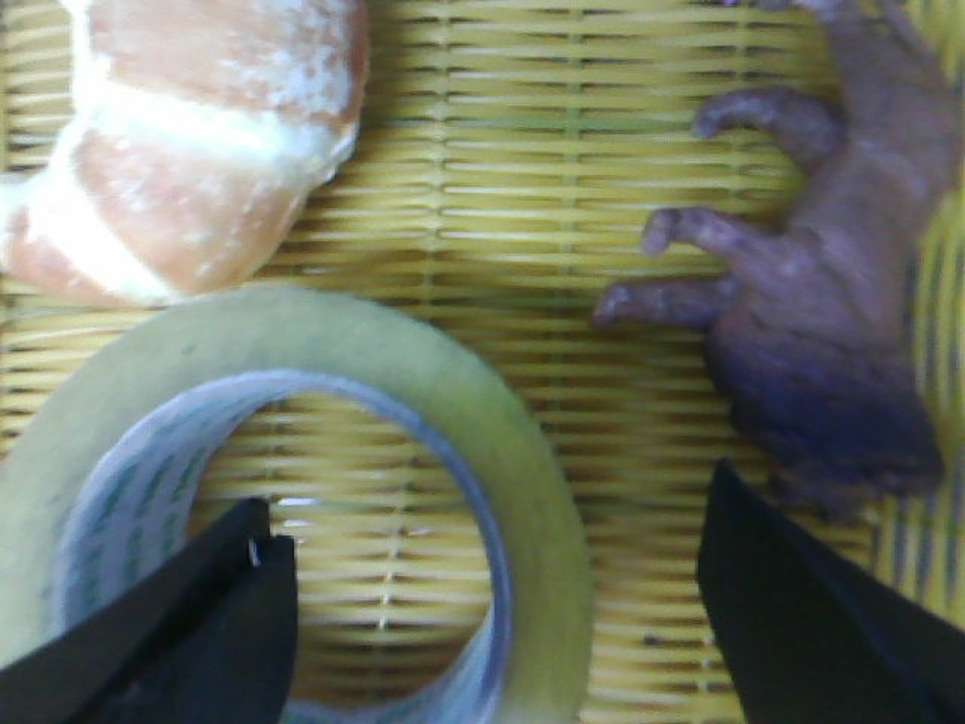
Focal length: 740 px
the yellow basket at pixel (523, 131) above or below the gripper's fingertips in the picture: Above
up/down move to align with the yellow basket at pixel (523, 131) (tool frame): Up by 6 cm
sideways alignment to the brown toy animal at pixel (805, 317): Right by 6 cm
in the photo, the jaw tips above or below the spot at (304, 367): Below
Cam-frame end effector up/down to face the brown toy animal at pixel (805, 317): Up
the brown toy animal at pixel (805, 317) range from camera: 15 cm
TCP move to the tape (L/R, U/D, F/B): Left by 7 cm, up by 0 cm and forward by 2 cm
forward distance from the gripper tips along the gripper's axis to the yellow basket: 9 cm
